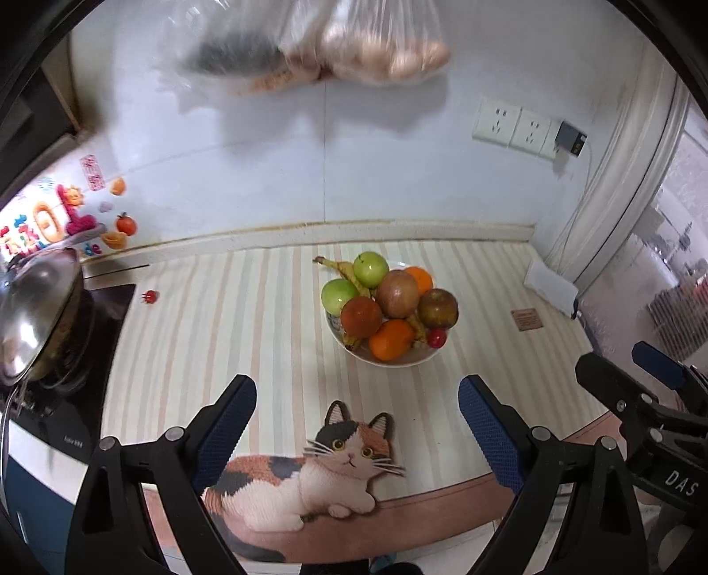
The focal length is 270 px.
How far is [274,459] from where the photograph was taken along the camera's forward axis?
11.90 inches

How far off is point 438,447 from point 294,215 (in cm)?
47.3

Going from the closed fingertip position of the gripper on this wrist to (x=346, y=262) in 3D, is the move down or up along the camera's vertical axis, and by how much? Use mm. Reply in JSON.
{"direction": "up", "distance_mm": 96}

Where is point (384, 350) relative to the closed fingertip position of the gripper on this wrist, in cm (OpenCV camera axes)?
(3.9, 3.2, 22.7)

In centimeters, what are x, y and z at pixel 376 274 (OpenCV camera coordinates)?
(3.1, -3.6, 39.7)

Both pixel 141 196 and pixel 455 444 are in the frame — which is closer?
pixel 455 444

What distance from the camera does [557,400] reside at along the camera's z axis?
36.1cm

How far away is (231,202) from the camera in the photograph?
1.472 feet

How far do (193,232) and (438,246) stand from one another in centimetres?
53.1

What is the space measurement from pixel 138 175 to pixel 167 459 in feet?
1.73

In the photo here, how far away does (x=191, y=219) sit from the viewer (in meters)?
0.46

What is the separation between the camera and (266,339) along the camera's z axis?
1.355 ft

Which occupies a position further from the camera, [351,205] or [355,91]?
[351,205]

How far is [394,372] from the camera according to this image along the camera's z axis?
15.42 inches

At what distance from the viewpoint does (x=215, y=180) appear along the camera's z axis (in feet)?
1.32

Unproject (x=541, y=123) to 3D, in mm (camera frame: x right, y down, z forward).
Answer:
(367, -348, 356)

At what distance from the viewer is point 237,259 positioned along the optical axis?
51.3cm

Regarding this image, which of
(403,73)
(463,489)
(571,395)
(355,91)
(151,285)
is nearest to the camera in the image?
(403,73)

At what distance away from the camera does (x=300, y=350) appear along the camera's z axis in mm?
406

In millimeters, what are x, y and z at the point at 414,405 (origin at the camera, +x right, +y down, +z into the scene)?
(84, 152, 362)

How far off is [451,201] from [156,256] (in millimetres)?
657

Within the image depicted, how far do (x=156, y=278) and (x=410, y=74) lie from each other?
59.2cm

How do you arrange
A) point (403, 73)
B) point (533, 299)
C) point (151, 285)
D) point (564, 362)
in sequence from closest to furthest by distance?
point (403, 73), point (564, 362), point (151, 285), point (533, 299)

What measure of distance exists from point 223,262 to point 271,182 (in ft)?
0.64

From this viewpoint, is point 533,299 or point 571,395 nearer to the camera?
point 571,395

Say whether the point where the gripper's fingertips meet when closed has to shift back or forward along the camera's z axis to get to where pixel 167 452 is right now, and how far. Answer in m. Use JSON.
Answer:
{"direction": "back", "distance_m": 0.073}

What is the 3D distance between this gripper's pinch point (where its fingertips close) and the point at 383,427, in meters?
0.26
